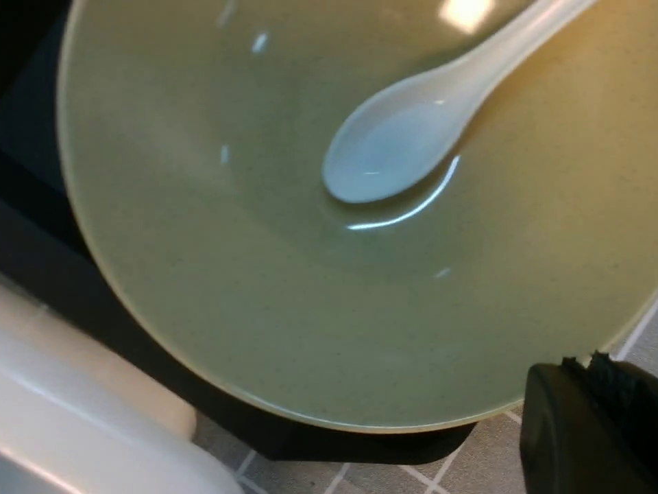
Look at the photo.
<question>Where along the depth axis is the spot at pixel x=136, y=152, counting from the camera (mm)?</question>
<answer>Roughly 223 mm.</answer>
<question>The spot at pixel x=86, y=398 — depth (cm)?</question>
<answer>I'd say 15.2 cm.</answer>
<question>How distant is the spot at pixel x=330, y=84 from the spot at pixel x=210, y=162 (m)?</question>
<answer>About 0.069 m, straight-line.</answer>
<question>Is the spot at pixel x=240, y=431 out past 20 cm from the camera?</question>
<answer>Yes</answer>
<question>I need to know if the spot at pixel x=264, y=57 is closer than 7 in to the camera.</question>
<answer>No</answer>
